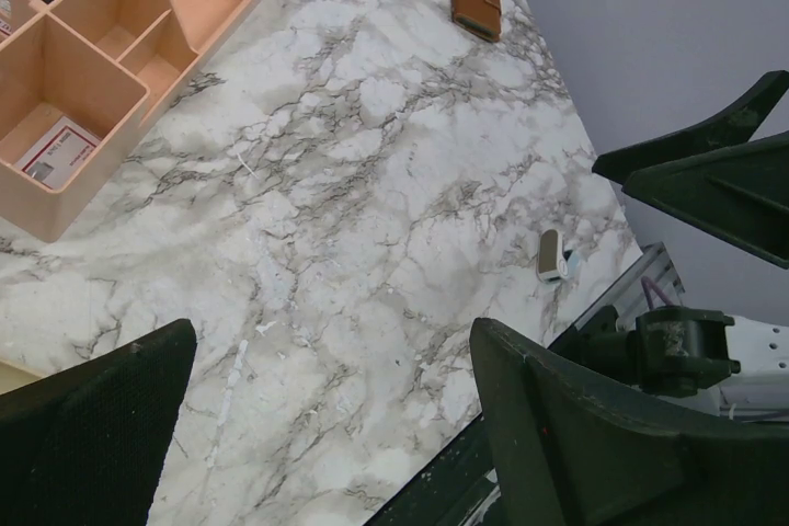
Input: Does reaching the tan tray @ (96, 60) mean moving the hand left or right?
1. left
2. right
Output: 1
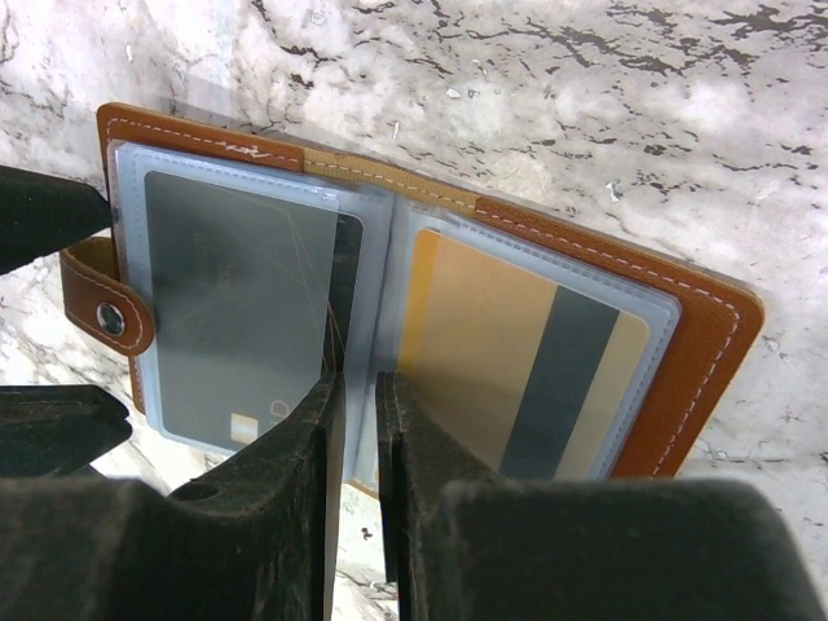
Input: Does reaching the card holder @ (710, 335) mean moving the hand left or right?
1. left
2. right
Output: 2
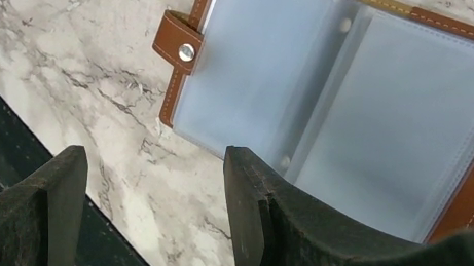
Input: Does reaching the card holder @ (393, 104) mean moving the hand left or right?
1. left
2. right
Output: 2
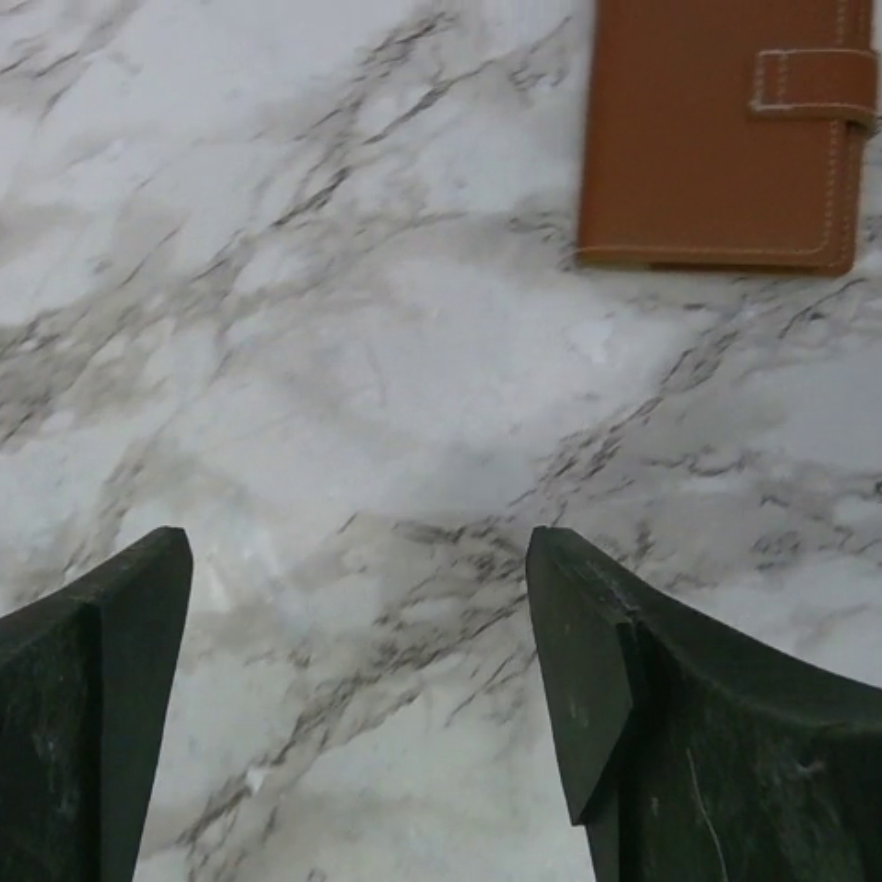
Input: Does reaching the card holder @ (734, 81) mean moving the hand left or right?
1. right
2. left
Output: 1
